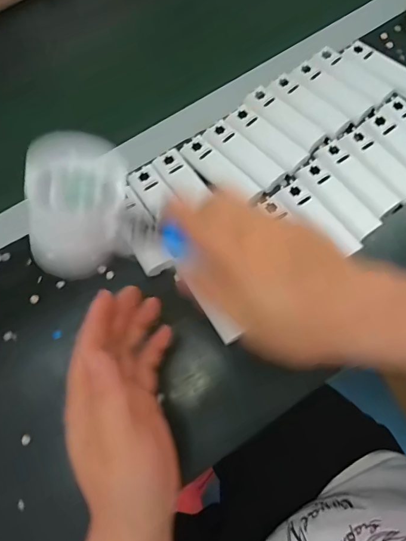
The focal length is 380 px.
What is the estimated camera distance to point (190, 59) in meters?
0.718

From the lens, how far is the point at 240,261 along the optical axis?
0.701 ft

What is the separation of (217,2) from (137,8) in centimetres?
14.3

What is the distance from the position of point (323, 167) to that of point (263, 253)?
0.858ft

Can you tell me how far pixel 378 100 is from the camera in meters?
0.442

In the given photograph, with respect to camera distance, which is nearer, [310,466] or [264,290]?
[264,290]

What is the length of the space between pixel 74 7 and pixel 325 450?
2.686 ft

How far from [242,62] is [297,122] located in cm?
34.6

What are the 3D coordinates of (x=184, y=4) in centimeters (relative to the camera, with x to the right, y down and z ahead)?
(-3.3, -47.5, 66.6)

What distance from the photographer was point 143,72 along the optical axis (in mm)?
732

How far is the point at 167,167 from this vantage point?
0.426 m

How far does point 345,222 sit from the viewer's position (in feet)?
1.314

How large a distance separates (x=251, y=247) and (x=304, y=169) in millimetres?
248

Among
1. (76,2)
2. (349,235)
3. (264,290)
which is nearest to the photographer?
(264,290)

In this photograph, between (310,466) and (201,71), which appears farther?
(201,71)

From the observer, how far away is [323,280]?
225 millimetres

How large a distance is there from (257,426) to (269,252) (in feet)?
0.965

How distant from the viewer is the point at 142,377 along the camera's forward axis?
304mm

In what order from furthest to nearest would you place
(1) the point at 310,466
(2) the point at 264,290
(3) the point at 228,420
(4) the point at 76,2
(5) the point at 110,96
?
(5) the point at 110,96, (4) the point at 76,2, (1) the point at 310,466, (3) the point at 228,420, (2) the point at 264,290

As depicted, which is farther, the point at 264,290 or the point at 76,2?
the point at 76,2

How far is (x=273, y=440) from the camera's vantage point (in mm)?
547

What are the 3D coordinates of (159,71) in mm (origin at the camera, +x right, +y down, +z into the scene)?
(-83, -386, 731)

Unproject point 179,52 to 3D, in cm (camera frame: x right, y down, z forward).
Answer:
(-4.4, -41.4, 71.4)
